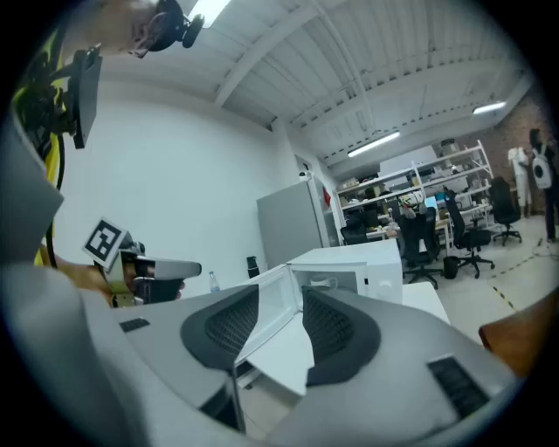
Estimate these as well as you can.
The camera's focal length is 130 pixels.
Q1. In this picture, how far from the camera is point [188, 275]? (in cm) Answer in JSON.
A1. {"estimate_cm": 19.2}

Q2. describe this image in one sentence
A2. A fisheye view past gray gripper jaws into a white-walled workspace, with a white box-like object on a table, a handheld device with a square marker on the left, and office chairs and shelves in the background.

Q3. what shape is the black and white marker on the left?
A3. It's square.

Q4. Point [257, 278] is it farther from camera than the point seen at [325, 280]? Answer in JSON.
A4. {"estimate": false}

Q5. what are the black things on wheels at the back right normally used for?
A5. Sitting at a desk

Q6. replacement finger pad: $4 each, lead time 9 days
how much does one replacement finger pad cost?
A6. One replacement finger pad costs $4.

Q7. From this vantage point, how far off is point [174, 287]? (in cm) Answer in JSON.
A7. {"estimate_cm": 18.4}

